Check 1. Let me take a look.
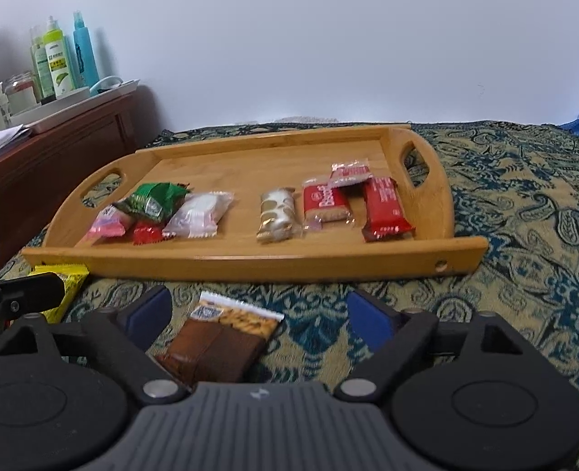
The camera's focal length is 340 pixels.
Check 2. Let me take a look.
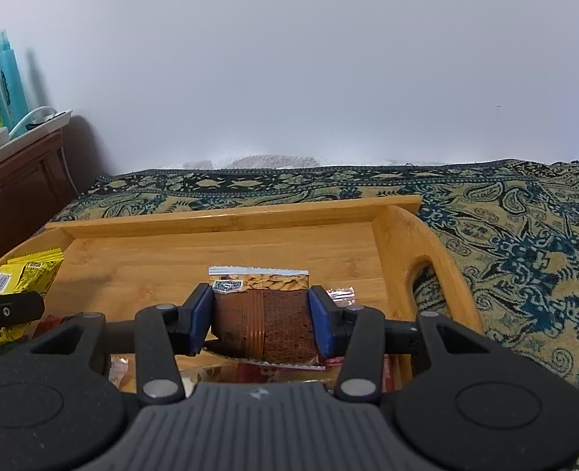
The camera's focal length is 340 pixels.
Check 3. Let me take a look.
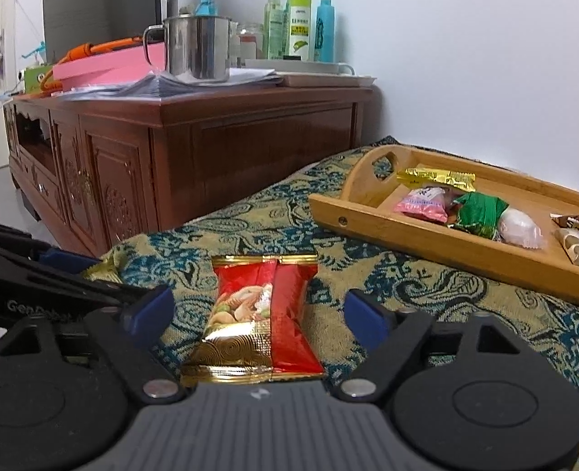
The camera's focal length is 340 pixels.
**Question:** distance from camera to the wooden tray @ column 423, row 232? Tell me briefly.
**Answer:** Roughly 9 inches from the viewpoint.

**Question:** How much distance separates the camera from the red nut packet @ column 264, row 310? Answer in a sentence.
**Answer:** It's 5 inches away.

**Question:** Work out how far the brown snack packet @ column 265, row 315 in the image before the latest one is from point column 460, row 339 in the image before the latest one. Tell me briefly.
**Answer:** 3 inches or so.

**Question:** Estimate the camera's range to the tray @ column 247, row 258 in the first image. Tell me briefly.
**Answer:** About 8 inches.

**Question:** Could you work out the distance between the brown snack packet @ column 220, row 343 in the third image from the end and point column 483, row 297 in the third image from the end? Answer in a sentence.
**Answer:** They're about 6 inches apart.

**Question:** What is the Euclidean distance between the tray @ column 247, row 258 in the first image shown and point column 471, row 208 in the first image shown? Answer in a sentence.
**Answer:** My estimate is 8 inches.

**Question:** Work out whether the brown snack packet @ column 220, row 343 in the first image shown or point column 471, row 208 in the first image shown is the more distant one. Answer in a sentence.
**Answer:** I'd go with point column 471, row 208 in the first image shown.

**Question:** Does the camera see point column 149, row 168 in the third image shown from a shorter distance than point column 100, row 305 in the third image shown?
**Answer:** no

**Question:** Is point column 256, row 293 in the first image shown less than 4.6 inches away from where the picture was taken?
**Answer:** no

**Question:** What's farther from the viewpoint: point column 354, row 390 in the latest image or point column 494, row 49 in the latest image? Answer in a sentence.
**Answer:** Point column 494, row 49 in the latest image is further.

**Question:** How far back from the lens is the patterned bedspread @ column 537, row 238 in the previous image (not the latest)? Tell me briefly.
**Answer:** Depth: 9 inches.

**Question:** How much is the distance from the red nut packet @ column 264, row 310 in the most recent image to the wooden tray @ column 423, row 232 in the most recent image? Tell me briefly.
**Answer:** Approximately 6 inches.

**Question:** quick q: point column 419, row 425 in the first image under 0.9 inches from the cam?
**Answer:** no

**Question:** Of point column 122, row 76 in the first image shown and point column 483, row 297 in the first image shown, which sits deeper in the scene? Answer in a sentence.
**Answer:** That's point column 122, row 76 in the first image shown.

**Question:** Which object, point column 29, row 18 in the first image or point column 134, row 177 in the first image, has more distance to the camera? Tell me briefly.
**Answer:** Point column 29, row 18 in the first image.

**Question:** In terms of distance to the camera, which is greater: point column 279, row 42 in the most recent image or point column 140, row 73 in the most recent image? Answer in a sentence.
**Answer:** Point column 279, row 42 in the most recent image is further.

